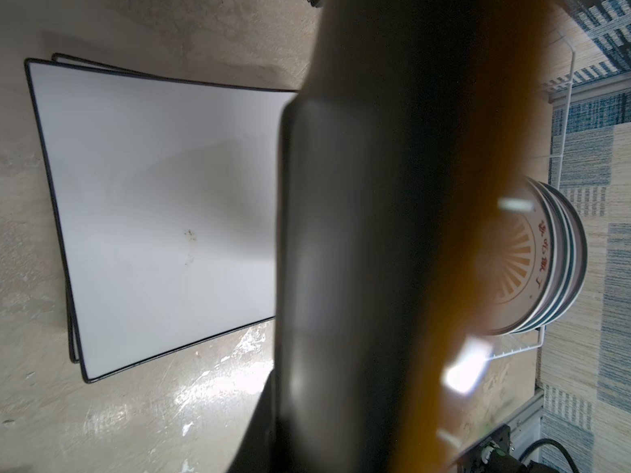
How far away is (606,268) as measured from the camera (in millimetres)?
673

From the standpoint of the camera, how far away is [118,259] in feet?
0.73

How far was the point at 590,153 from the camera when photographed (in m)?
0.69

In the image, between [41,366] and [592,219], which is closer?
[41,366]

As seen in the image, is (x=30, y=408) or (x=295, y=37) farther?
(x=295, y=37)

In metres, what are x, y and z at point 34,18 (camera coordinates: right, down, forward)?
(-0.211, -0.153, 0.191)

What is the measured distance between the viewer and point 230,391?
0.29 metres

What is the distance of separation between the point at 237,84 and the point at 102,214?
17.0cm

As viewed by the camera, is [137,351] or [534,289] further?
[534,289]

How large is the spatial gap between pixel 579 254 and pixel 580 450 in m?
0.75

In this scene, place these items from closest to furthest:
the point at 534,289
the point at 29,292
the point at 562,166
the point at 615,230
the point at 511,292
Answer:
the point at 29,292, the point at 534,289, the point at 511,292, the point at 615,230, the point at 562,166

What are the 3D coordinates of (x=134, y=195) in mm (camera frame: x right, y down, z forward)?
(-155, -33, 225)

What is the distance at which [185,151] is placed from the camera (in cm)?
24.4

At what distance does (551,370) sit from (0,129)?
3.675 feet

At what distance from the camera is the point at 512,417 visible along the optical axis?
0.68 meters

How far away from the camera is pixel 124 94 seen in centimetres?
21.3

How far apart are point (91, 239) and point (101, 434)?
16.1cm

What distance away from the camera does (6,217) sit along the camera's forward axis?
7.53 inches

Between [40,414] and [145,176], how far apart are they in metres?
0.20

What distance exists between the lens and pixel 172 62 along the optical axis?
242mm

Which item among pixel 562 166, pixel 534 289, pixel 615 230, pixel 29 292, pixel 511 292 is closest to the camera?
pixel 29 292

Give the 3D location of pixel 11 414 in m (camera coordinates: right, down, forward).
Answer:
(-0.233, 0.128, 0.200)

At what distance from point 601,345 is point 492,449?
0.37 meters
